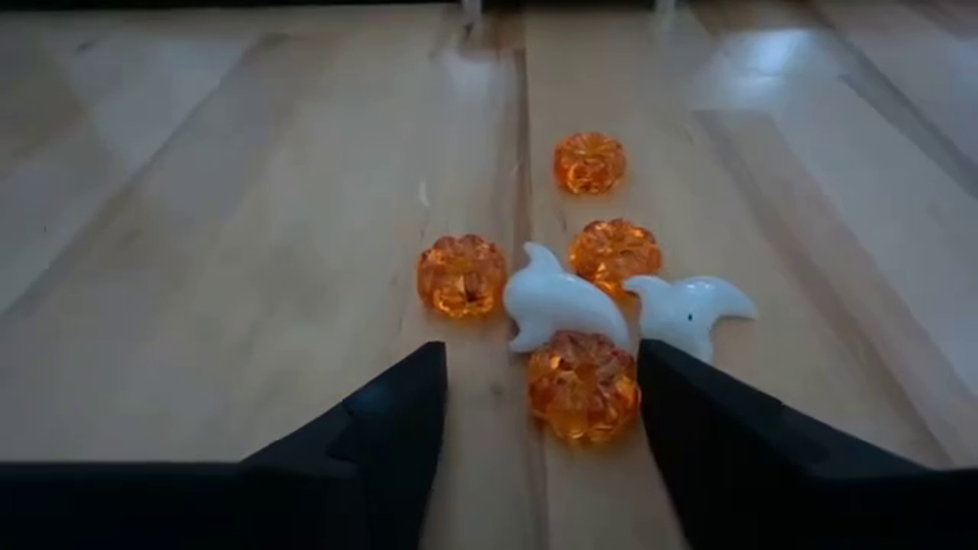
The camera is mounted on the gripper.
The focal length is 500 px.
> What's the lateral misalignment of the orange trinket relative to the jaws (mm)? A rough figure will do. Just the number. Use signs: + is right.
7
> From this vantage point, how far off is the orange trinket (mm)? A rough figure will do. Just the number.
100
